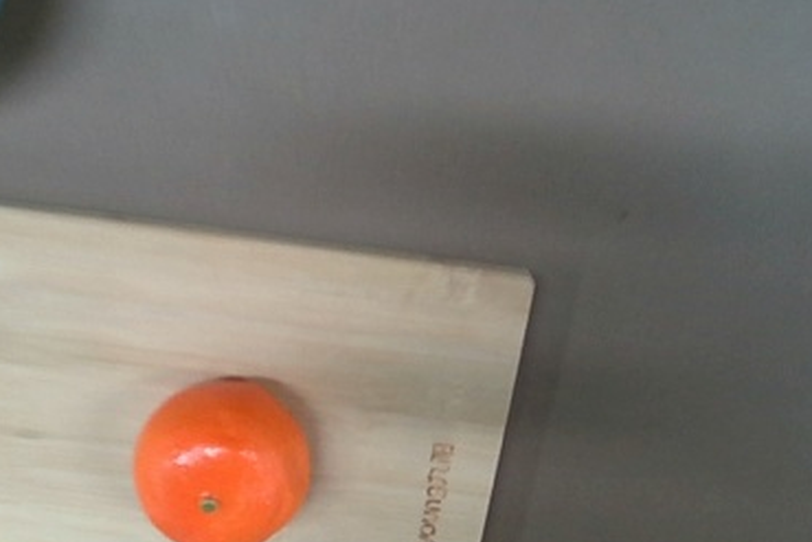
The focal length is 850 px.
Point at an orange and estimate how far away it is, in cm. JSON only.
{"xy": [222, 461], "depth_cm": 34.9}
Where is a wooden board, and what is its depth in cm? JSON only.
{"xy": [86, 317], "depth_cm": 38.6}
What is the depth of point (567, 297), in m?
0.388
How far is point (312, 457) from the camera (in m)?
0.406
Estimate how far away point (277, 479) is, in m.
0.356
